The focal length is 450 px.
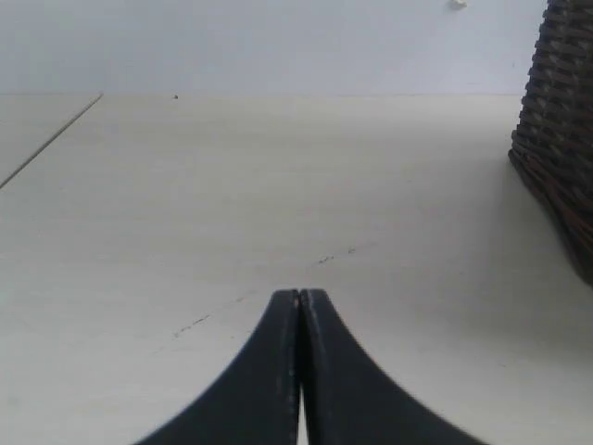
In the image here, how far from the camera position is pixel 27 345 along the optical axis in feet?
1.028

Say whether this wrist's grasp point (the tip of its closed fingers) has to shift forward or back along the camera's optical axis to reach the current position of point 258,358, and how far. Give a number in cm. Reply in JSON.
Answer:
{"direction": "back", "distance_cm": 3.7}

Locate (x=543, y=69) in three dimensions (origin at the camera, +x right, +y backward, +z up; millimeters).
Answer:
(235, -436, 125)

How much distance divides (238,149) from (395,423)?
1.605ft

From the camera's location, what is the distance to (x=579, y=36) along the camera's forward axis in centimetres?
38.5

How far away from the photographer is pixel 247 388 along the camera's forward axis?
73mm

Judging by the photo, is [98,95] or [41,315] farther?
[98,95]

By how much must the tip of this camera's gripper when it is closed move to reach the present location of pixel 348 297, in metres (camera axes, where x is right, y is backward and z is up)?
(0.039, -0.223, -0.039)

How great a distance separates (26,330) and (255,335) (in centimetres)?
30.1

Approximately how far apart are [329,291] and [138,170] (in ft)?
0.892

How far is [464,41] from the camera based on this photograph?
613mm

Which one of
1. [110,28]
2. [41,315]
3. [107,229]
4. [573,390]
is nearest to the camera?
[573,390]

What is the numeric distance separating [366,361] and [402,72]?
2.003ft

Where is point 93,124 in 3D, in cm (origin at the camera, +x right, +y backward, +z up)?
(-26.2, -59.7, 10.0)

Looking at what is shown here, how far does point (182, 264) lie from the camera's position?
1.233 feet

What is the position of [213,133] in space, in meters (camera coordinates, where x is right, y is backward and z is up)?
(-0.102, -0.574, 0.087)

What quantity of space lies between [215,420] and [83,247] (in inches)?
14.73

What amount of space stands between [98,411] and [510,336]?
0.873 feet

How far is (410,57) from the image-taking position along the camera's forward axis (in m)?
0.627

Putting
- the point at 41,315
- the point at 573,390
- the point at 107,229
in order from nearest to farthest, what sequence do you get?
1. the point at 573,390
2. the point at 41,315
3. the point at 107,229

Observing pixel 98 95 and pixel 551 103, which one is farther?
pixel 98 95

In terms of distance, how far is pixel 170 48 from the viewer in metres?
0.633

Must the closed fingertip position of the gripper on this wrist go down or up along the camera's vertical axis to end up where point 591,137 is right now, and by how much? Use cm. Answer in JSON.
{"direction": "up", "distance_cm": 8.6}

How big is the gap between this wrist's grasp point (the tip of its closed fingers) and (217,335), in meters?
0.213

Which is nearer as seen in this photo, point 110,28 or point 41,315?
point 41,315

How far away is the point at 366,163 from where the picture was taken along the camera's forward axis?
0.504 m

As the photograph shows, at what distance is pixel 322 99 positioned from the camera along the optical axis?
654mm
